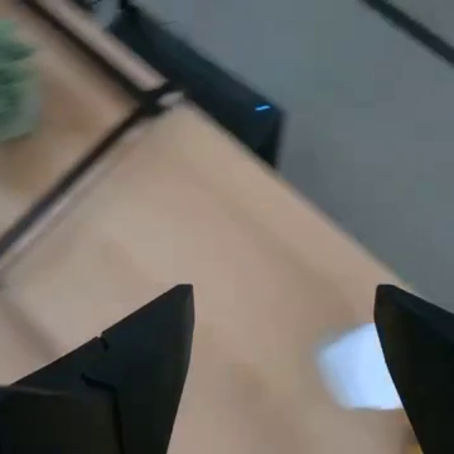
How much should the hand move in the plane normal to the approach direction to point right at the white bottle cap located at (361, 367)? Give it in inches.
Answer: 2.6 in to the right and 5.3 in down
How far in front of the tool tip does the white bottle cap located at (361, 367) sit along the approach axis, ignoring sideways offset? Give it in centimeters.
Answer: 13.7 cm
